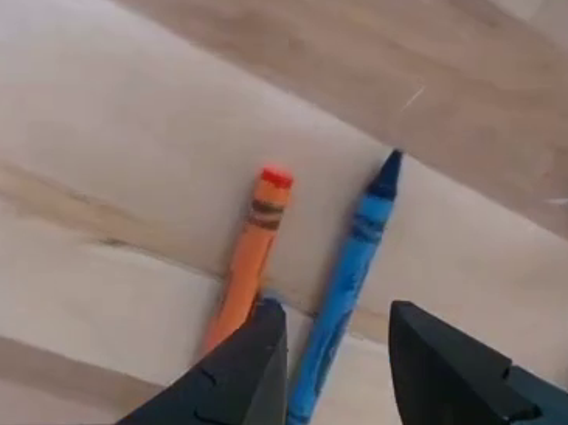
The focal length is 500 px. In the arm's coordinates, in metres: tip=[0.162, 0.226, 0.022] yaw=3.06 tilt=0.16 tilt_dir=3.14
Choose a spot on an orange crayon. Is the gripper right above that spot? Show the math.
Orange crayon: pixel (250, 259)
Spot straight below the gripper: (317, 262)
Offset right in the picture ≈ -0.018 m
Offset up in the picture ≈ 0.004 m
Picture right, in the arm's axes = (cos(yaw), sin(yaw)) = (cos(3.06), sin(3.06)) = (-0.997, 0.082)
Picture up, in the arm's axes = (-sin(yaw), cos(yaw)) = (-0.082, -0.997)
Move = offset right × picture right + offset up × picture up = -0.018 × (-0.997, 0.082) + 0.004 × (-0.082, -0.997) = (0.018, -0.005) m
New position = tip + move = (0.162, 0.226) + (0.018, -0.005) = (0.180, 0.221) m
Distance to move = √(0.018² + (-0.005)²) = 0.019 m
Lined up (within 0.02 m)? 0.019 < 0.02, so yes
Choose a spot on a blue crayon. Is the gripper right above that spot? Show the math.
Blue crayon: pixel (339, 301)
Spot straight below the gripper: (317, 262)
Offset right in the picture ≈ 0.006 m
Offset up in the picture ≈ -0.010 m
Picture right, in the arm's axes = (cos(yaw), sin(yaw)) = (cos(3.06), sin(3.06)) = (-0.997, 0.082)
Picture up, in the arm's axes = (-sin(yaw), cos(yaw)) = (-0.082, -0.997)
Move = offset right × picture right + offset up × picture up = 0.006 × (-0.997, 0.082) + (-0.010) × (-0.082, -0.997) = (-0.005, 0.010) m
New position = tip + move = (0.162, 0.226) + (-0.005, 0.010) = (0.157, 0.236) m
Distance to move = √((-0.005)² + 0.010²) = 0.011 m
Lined up (within 0.02 m)? 0.011 < 0.02, so yes
